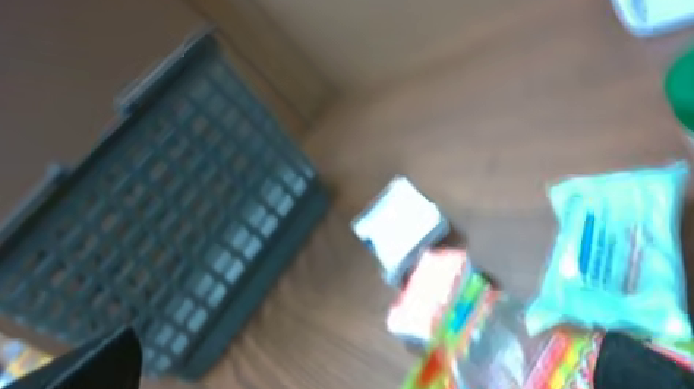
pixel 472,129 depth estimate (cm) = 54.0
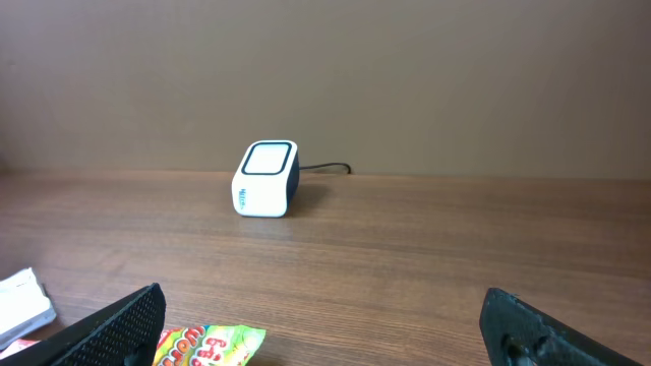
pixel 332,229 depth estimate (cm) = 47.7
